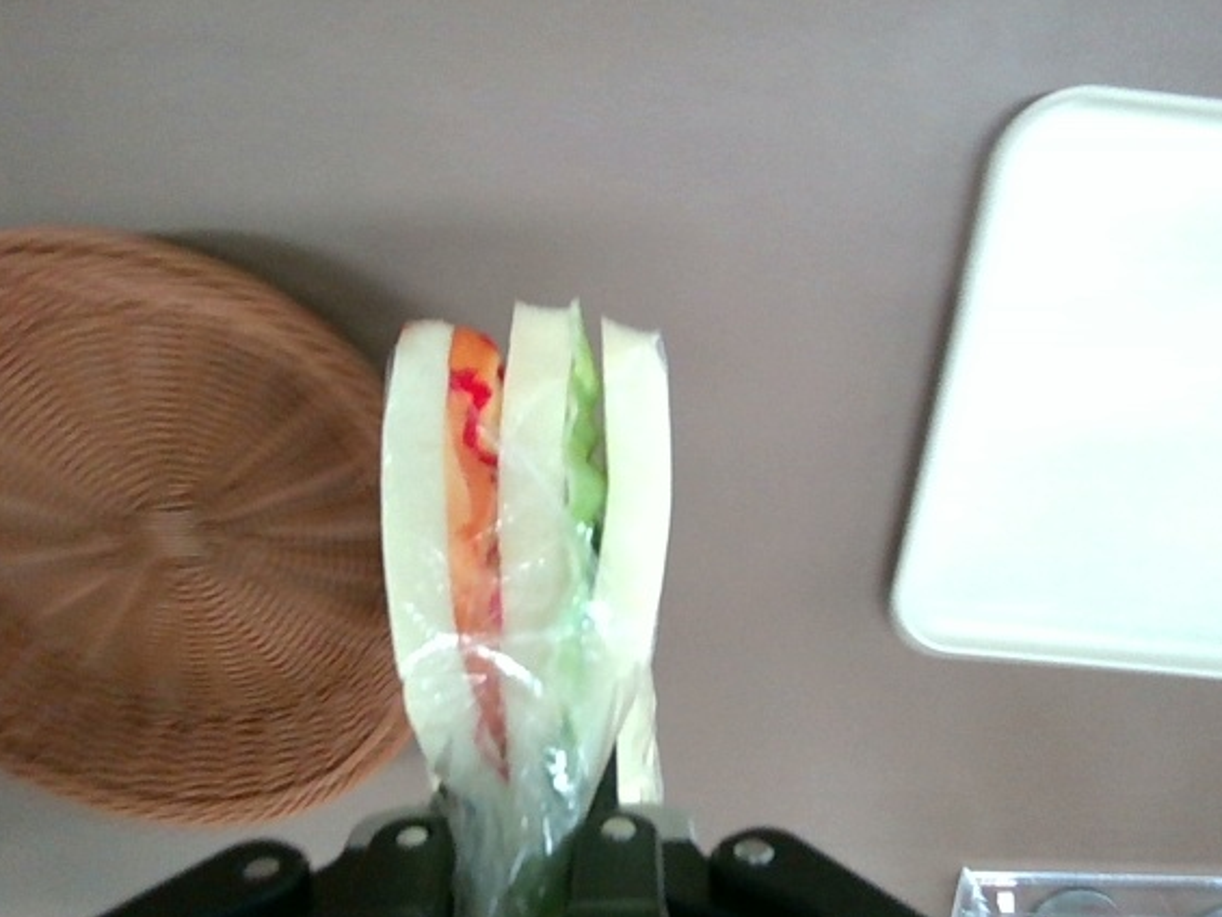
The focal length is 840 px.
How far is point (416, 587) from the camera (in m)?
0.13
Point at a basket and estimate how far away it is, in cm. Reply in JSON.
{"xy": [145, 530], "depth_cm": 40.4}
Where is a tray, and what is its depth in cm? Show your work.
Location: (1143, 377)
Edges: (1109, 667), (1160, 94)
Apparent size = sqrt((1160 - 1109)**2 + (667 - 94)**2) = 575 px
Actual size ~ 27.5 cm
Depth = focal length * actual size / apparent size = 840 * 27.5 / 575 = 40.2 cm
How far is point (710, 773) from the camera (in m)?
0.47
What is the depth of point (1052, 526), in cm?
40.9
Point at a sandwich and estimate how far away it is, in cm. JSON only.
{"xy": [524, 530], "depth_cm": 13.3}
